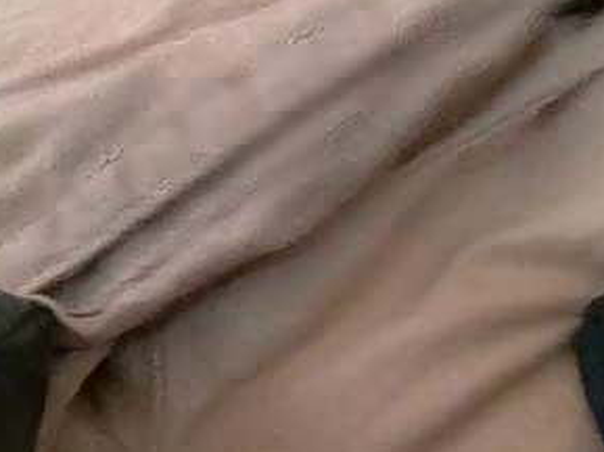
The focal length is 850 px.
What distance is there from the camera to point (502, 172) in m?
0.10

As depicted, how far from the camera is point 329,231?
0.10m

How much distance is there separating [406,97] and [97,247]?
40mm

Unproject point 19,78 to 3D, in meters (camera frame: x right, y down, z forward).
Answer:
(-0.038, -0.020, 0.113)

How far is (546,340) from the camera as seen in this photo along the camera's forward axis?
0.10 m

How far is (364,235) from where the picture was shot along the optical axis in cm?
10.0

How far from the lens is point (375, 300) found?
0.10 m

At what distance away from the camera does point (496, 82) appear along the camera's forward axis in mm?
104

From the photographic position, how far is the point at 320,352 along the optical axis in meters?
0.10

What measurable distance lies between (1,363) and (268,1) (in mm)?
54

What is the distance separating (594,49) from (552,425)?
4.5cm

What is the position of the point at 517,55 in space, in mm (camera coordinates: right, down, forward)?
(25, -20, 103)

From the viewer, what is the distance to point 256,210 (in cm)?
9.6

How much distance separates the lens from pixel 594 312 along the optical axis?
9.6 cm

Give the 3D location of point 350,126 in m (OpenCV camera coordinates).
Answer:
(0.005, -0.011, 0.096)

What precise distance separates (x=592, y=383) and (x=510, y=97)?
3.5 centimetres
